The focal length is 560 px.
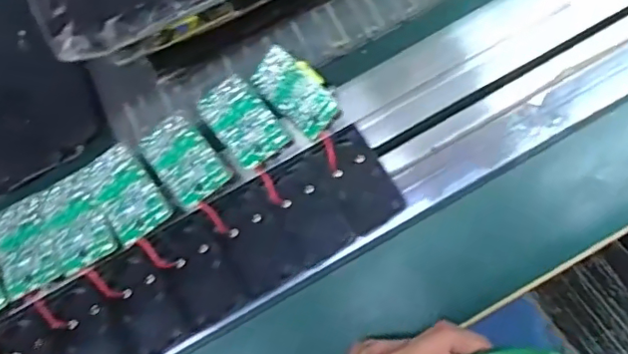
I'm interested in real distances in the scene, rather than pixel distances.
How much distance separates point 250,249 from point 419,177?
5.08 inches

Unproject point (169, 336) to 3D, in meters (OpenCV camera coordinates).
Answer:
(-0.094, 0.106, 0.405)

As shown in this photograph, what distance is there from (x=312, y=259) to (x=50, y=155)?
0.253 m

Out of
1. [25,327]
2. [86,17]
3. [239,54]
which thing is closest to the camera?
[86,17]

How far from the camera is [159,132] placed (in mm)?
406

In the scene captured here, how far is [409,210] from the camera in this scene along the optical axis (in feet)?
1.300

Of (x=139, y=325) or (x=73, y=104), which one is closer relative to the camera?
(x=139, y=325)

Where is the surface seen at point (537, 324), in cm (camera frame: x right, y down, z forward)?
(43.5, 28.5, 106.6)

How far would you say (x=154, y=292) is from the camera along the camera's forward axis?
0.420 meters

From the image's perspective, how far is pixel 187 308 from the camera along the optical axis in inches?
16.17

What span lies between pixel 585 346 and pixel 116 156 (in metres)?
0.934

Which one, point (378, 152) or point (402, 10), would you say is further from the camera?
point (402, 10)

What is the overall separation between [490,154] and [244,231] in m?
0.185

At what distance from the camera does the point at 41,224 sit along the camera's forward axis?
0.413 metres

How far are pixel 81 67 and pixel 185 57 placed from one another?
0.334ft

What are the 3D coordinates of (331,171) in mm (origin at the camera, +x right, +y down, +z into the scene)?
(14, -5, 405)

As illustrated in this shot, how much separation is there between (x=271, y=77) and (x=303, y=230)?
11.0 centimetres

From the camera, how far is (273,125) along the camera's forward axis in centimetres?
39.2

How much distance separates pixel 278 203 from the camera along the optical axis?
411mm

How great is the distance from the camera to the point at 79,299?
0.430 meters

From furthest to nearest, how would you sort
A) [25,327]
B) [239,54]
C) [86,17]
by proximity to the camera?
[239,54] > [25,327] > [86,17]

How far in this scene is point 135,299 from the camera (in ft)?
1.388

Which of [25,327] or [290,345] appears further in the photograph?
[290,345]
